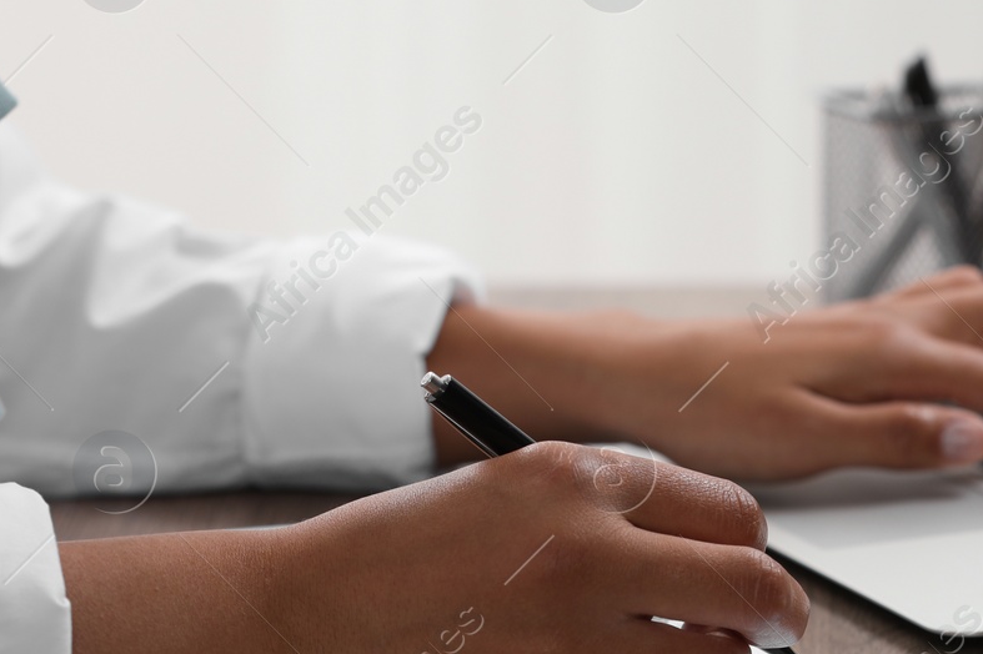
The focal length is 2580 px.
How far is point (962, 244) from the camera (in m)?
0.98
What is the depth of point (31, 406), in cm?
83.8
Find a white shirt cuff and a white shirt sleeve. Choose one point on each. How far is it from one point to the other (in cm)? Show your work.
White shirt cuff: at (347, 362), depth ≈ 83.2 cm
White shirt sleeve: at (180, 340), depth ≈ 84.9 cm
Offset in the image plane ≈ 5.9 cm
Depth offset = 84.9 - 83.2 = 1.7 cm
Straight-line distance = √(offset in the image plane² + depth offset²) = √(5.9² + 1.7²) = 6.1 cm
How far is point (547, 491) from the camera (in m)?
0.64
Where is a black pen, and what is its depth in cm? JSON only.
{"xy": [497, 436], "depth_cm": 65.8}
